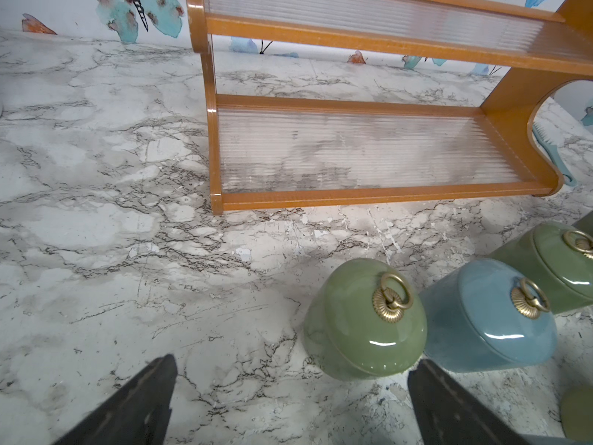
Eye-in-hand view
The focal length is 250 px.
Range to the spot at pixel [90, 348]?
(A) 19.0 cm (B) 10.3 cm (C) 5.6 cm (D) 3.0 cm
(A) 19.0 cm
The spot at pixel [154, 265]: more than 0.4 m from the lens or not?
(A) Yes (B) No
(B) No
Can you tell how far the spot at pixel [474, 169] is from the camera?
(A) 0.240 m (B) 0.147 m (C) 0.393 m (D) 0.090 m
(C) 0.393 m
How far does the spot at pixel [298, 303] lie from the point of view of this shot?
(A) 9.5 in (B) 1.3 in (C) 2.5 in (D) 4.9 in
(A) 9.5 in
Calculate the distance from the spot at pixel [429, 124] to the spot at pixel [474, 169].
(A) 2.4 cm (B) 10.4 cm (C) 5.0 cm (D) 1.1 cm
(B) 10.4 cm
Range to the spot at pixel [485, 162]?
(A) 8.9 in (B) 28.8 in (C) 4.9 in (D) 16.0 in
(D) 16.0 in
